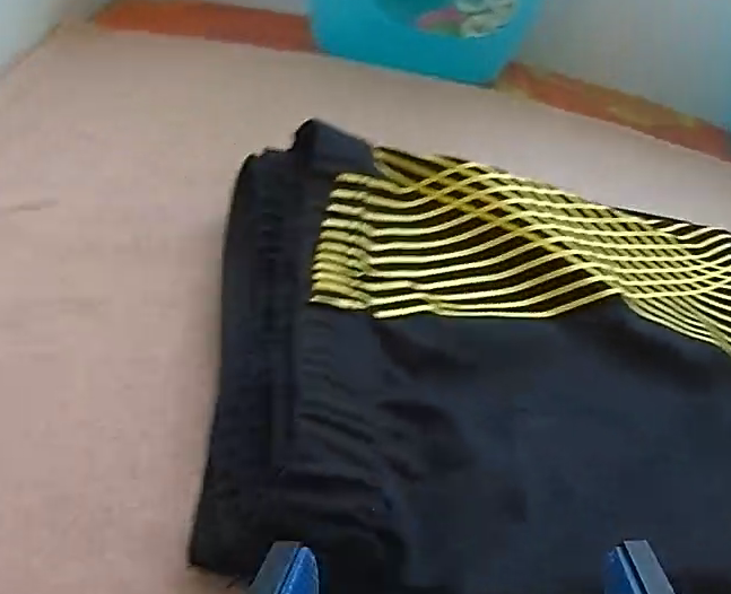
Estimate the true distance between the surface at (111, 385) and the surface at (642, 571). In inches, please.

6.9 in.

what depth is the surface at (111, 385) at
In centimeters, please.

21.4 cm.

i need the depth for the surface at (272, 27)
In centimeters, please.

47.5 cm.

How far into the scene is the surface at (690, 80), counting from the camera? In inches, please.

20.0 in.

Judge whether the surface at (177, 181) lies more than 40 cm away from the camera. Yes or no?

No.

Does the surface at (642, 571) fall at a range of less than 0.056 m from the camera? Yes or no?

No.

